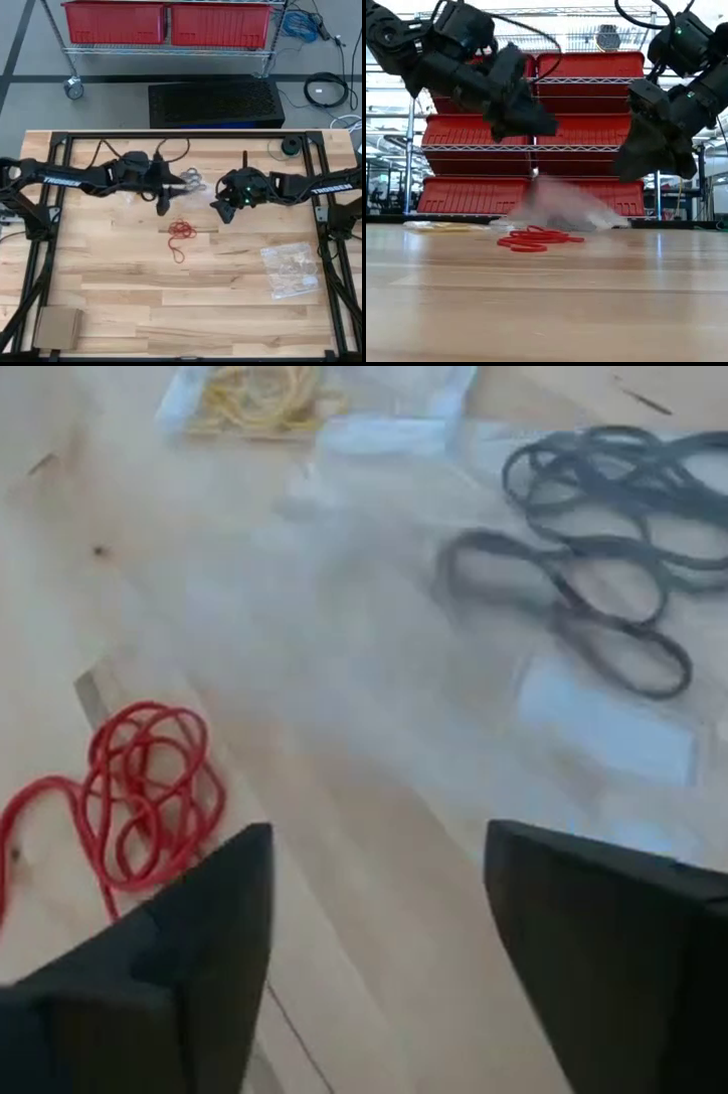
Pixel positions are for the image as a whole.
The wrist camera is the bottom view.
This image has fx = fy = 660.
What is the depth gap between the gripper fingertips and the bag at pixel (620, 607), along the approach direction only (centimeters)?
10.1 centimeters

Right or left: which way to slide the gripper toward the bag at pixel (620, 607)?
Right

